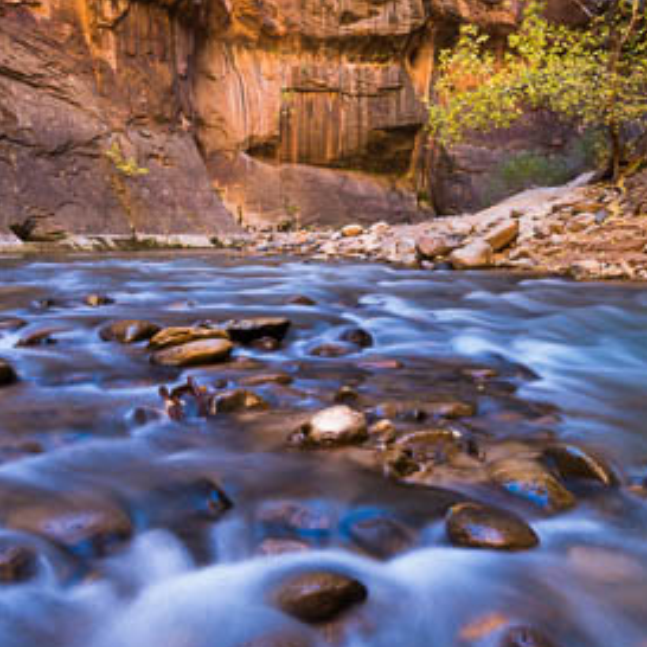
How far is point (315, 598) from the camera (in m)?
1.729
